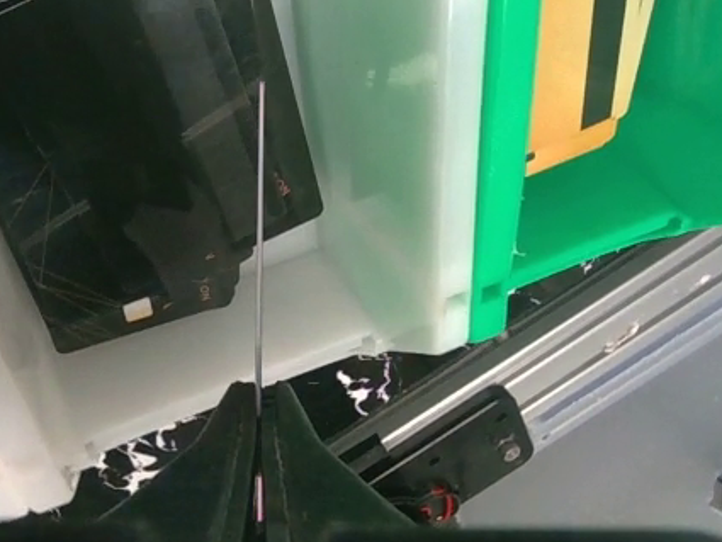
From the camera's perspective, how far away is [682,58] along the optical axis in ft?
0.84

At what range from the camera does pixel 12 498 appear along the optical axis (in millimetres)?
161

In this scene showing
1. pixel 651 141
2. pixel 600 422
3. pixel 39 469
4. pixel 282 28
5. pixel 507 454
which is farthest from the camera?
pixel 600 422

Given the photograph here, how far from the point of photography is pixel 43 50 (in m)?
0.16

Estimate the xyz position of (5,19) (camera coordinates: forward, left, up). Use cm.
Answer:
(15.8, 7.9, 5.6)

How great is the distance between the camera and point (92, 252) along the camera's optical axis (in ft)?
0.65

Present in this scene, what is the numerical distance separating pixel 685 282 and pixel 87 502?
309 mm

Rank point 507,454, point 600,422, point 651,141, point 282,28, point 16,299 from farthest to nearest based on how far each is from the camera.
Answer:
point 600,422, point 507,454, point 651,141, point 282,28, point 16,299

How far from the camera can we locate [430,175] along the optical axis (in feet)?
0.56

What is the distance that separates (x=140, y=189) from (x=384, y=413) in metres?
0.19

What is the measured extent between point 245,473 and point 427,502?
0.32 meters

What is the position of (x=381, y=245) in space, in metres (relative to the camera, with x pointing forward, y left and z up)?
(0.210, -0.005, 0.007)

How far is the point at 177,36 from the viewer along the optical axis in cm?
17.7

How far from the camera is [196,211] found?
0.21m

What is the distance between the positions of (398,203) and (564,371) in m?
0.23

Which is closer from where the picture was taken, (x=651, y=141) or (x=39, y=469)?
(x=39, y=469)

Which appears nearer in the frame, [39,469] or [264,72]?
[39,469]

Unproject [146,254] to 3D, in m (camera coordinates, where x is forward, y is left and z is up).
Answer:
(0.208, 0.062, 0.005)

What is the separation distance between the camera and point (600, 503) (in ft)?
1.68

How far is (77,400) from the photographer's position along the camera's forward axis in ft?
0.69

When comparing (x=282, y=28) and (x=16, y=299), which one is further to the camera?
(x=282, y=28)

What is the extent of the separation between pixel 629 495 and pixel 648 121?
0.33m

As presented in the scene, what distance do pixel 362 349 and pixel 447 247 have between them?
0.07 metres
